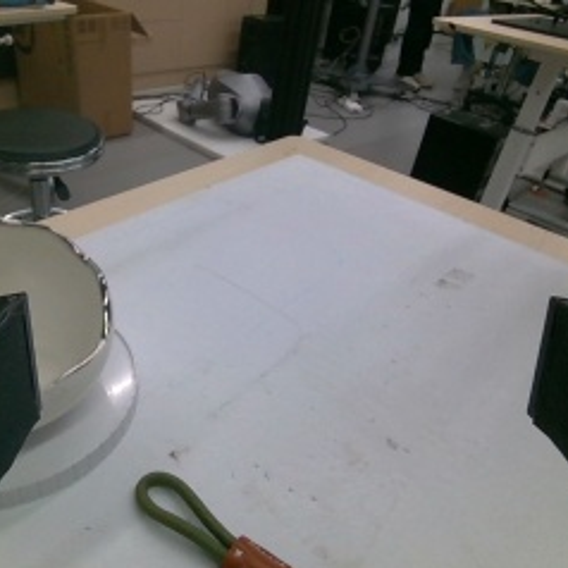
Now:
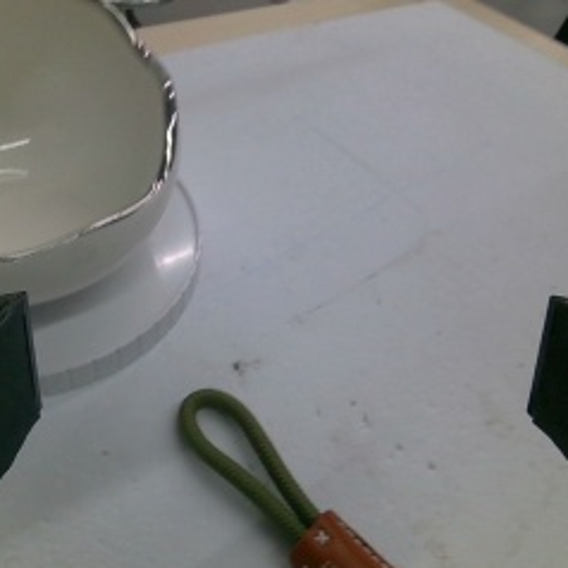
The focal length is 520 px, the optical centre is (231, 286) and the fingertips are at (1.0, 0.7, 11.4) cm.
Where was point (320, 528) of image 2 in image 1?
[237, 547]
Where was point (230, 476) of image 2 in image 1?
[174, 526]
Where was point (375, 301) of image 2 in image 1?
[267, 393]
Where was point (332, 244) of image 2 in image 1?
[233, 357]
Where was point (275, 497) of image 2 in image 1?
[206, 534]
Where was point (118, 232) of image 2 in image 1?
[80, 376]
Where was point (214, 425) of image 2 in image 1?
[161, 496]
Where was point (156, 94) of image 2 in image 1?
[93, 282]
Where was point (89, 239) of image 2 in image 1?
[61, 384]
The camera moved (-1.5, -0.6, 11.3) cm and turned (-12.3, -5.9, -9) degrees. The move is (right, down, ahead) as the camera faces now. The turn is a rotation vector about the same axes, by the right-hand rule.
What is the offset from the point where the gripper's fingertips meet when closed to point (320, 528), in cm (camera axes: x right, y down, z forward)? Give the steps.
Same point in image 1: (237, 547)
Lens distortion: small
Without the rotation = (237, 547) rotated by (12.3, 5.9, 9) degrees = (259, 422)
Shift in y = 422 - 528 = -106 px
Pixels from centre = 422 - 286 = 136 px
Depth = (focal length * move down - pixels from centre * move ahead) / shift = (520 * (-0.6) - 136 * 11.3) / (-106) = (-312 - 1536.8) / (-106) = -1848.8 / (-106) = 17.4 cm
Right of the camera = (x - centre x) * depth / focal length = (320 - 231) * 17.4 / 520 = 3.0 cm
Down from the camera = (y - centre y) * depth / focal length = (528 - 286) * 17.4 / 520 = 8.1 cm
Offset = (right, down, depth) - fingertips = (3.0, 8.1, 17.4) - (1.0, 0.7, 11.4) = (2.0, 7.4, 6.0) cm
Would the fingertips close on that exact spot? no
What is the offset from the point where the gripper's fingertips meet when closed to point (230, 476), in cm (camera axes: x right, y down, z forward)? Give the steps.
Same point in image 1: (174, 526)
Lens distortion: small
Without the rotation = (174, 526) rotated by (12.3, 5.9, 9) degrees = (204, 393)
Shift in y = 393 - 476 = -83 px
Pixels from centre = 393 - 286 = 107 px
Depth = (focal length * move down - pixels from centre * move ahead) / shift = (520 * (-0.6) - 107 * 11.3) / (-83) = (-312 - 1209.1) / (-83) = -1521.1 / (-83) = 18.3 cm
Right of the camera = (x - centre x) * depth / focal length = (230 - 231) * 18.3 / 520 = 0.0 cm
Down from the camera = (y - centre y) * depth / focal length = (476 - 286) * 18.3 / 520 = 6.7 cm
Offset = (right, down, depth) - fingertips = (0.0, 6.7, 18.3) - (1.0, 0.7, 11.4) = (-1.0, 6.0, 6.9) cm
Would the fingertips close on that exact spot? no
